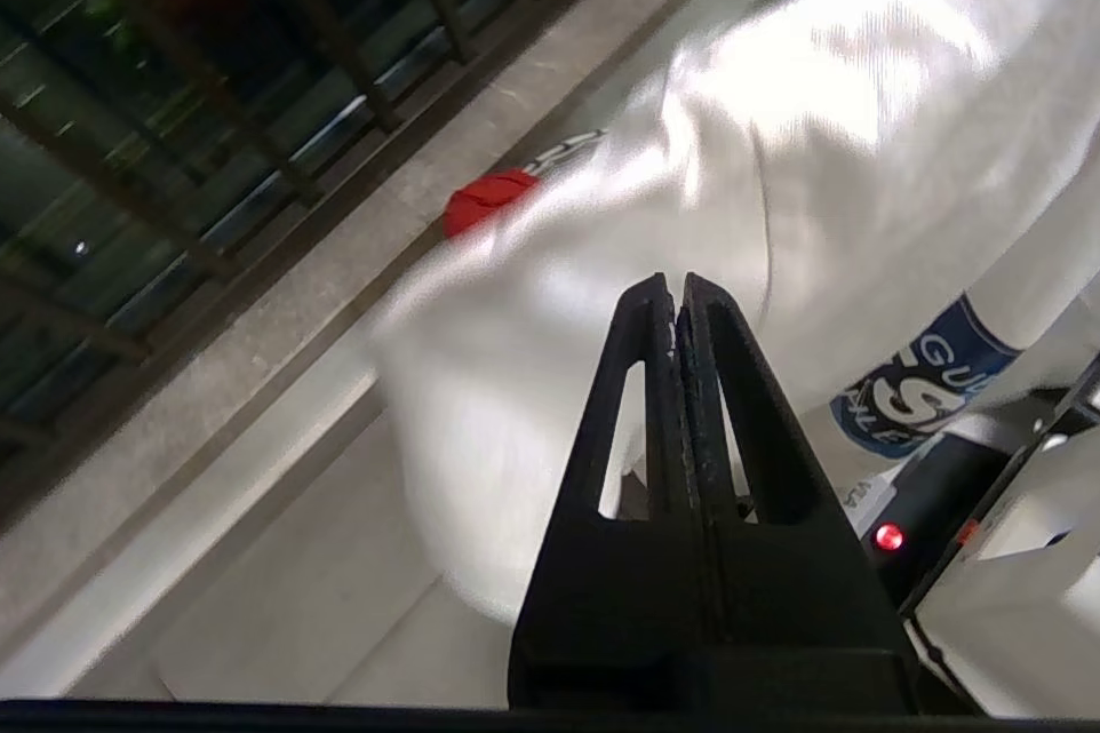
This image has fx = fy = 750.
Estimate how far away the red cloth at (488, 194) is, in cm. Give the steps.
True size: about 10.7 cm
Edges: (443, 221), (525, 173)
Size in pixels = sqrt((525 - 443)^2 + (221 - 173)^2) = 95 px
Distance from the camera = focal length * true size / size in pixels = 750 * 10.7 / 95 = 84.5 cm
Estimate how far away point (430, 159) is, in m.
0.957
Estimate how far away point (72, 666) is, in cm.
97.6
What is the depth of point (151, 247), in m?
0.821
